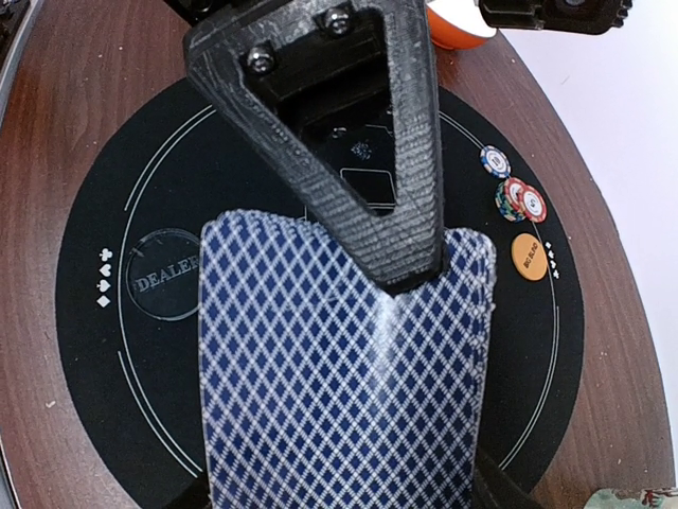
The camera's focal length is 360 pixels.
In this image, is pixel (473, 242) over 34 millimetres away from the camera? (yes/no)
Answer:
Yes.
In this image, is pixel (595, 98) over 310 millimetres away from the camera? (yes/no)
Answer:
Yes.
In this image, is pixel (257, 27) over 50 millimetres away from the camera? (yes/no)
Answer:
Yes.
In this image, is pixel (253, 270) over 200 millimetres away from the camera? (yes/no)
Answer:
No.
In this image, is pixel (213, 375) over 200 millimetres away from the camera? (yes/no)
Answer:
No.
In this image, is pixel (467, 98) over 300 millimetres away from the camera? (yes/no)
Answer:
Yes.
